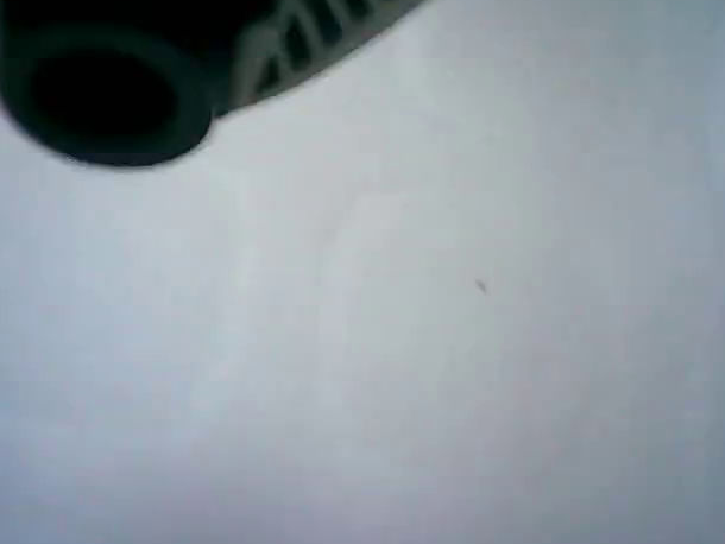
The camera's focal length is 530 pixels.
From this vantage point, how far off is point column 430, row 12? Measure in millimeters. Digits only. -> 186
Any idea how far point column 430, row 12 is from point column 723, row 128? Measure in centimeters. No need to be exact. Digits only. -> 11
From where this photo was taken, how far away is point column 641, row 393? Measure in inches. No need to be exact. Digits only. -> 9
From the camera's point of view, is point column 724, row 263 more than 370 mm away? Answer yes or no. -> no
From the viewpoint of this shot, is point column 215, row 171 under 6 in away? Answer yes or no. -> no
